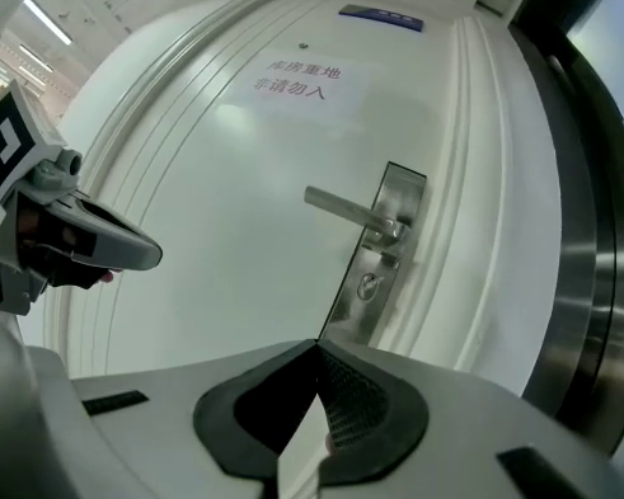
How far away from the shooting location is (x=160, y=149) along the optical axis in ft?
1.20

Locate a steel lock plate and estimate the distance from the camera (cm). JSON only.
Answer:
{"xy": [381, 257], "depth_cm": 26.1}

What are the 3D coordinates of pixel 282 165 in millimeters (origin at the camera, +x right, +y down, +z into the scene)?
(-51, -145, 315)

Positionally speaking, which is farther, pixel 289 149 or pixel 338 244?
pixel 289 149

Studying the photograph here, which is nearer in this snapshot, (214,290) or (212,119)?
(214,290)

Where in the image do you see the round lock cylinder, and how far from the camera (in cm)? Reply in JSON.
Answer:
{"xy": [369, 287], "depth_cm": 25.9}

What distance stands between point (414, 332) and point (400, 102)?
0.42m

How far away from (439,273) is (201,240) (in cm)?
37.6

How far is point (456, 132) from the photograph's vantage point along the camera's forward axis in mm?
257

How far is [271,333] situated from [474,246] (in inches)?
12.49

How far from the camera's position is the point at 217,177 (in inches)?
12.89

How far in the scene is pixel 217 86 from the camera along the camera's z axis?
375 mm

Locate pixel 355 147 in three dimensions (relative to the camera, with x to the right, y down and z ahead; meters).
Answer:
(0.074, -0.176, 0.305)

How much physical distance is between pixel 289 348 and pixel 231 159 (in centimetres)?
35.2

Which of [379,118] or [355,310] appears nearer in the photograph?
[355,310]

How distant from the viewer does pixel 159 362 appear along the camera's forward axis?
28.7 cm

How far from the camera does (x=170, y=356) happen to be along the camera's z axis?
0.939ft

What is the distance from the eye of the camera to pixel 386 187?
0.925 feet

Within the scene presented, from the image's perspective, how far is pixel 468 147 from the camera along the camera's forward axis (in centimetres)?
24.5
